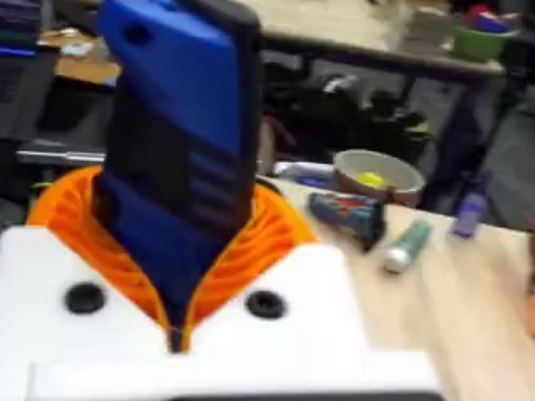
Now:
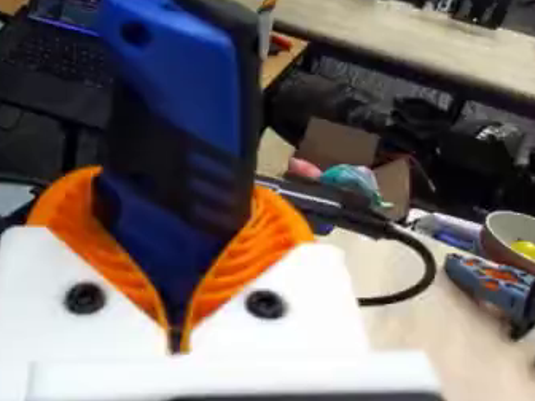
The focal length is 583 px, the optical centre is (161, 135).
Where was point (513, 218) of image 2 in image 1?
[358, 156]
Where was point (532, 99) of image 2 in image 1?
[366, 50]
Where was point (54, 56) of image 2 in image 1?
out of view
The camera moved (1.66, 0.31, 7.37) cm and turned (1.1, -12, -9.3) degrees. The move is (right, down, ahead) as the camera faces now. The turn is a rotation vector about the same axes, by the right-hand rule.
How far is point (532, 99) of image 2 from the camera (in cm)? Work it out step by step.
Match in image 1: (366, 50)
Lens distortion: small
Without the rotation = (366, 50) rotated by (-1.1, 12, 9.3) degrees = (527, 101)
Parallax in x = 527 - 532 = -5 px, too small to triangulate
Depth ≈ 186.5 cm
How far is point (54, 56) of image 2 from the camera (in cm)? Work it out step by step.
Match in image 1: out of view, so can't triangulate
Depth ≈ 110.7 cm
